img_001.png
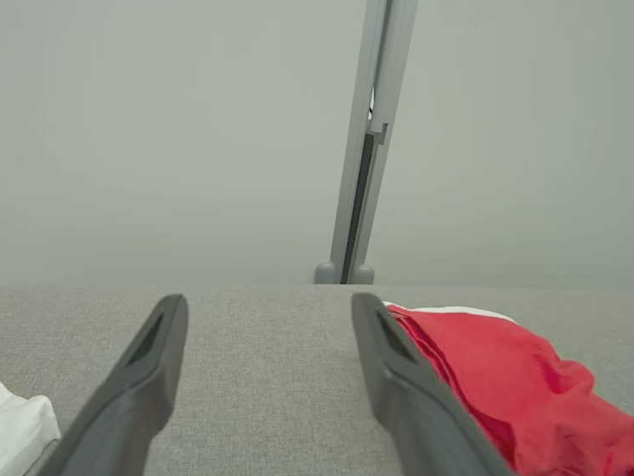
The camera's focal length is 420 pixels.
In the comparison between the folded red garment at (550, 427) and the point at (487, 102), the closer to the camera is the folded red garment at (550, 427).
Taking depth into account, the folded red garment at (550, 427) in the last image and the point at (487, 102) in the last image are 63.1cm apart.
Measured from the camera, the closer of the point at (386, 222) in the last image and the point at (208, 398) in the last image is the point at (208, 398) in the last image.
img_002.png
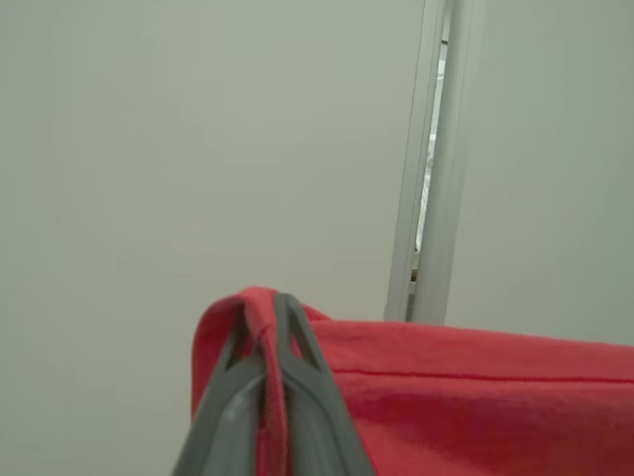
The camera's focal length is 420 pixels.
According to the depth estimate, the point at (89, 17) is 34.7cm from the camera.
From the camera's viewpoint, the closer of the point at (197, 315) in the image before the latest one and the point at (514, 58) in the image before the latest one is the point at (197, 315) in the image before the latest one.
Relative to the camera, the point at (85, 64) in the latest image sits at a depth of 34.7cm.
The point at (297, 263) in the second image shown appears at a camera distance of 39.2cm.
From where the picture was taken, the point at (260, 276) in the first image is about 80.8cm away.
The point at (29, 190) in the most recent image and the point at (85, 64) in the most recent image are 12.1cm apart.
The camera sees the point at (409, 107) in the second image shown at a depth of 40.8cm.
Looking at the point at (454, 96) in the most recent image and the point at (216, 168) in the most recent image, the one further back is the point at (454, 96) in the most recent image.
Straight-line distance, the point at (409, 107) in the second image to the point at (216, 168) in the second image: 18.9cm.
